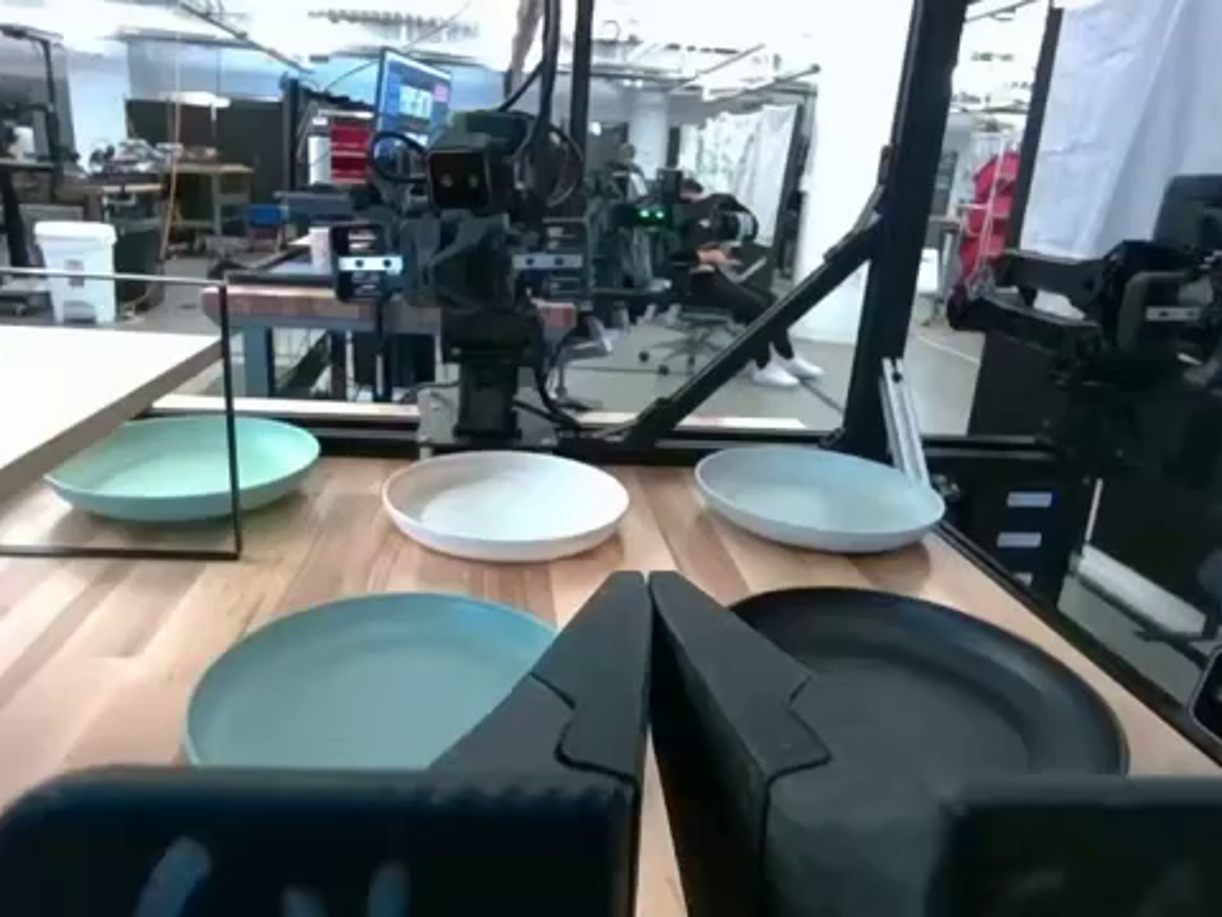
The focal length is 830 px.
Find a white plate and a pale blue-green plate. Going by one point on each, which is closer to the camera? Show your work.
White plate: at (512, 508), depth ≈ 65.1 cm
Pale blue-green plate: at (365, 678), depth ≈ 42.7 cm
Compare the depths: 42.7 < 65.1
Answer: pale blue-green plate
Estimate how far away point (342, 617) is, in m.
0.459
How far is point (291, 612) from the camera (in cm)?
48.9
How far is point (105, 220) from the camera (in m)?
4.156
